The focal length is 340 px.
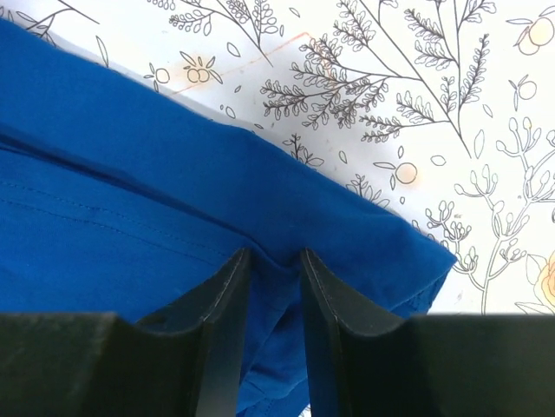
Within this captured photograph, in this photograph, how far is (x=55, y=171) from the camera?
137 mm

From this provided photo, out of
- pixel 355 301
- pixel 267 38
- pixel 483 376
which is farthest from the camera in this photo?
pixel 267 38

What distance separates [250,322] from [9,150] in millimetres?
123

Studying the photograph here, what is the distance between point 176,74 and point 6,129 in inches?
2.81

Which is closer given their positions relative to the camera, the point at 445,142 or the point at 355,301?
the point at 355,301

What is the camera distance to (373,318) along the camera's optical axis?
0.245ft

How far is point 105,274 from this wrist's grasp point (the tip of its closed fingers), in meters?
0.075

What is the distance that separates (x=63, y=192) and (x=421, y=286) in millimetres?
156

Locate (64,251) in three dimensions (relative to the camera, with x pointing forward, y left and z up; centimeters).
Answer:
(14.5, 9.2, -1.7)

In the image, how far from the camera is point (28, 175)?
0.136 metres

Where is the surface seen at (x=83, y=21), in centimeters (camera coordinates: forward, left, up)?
(13.2, 7.6, 7.5)

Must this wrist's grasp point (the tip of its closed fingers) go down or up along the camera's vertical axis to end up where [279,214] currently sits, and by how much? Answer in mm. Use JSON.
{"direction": "up", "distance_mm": 18}

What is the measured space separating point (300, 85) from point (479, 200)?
0.090 m

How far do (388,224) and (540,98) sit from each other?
77 millimetres

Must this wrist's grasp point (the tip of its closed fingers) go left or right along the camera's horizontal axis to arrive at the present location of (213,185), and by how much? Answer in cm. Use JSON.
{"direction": "left", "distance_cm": 2.6}

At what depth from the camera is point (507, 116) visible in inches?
5.32

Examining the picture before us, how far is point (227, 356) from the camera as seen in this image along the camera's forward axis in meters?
0.083

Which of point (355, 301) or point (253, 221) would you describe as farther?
point (253, 221)

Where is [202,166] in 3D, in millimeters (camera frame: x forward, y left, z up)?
(142, 31, 19)

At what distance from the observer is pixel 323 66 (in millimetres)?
133

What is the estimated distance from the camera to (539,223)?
0.484 feet

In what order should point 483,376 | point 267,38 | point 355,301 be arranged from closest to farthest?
point 483,376 < point 355,301 < point 267,38

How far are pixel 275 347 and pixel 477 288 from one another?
0.323 ft

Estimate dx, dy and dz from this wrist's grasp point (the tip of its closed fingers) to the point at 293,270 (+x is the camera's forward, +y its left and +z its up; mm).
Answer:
(2, -8, -7)

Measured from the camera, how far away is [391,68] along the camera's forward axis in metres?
0.132

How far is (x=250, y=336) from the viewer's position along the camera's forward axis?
15.8 centimetres
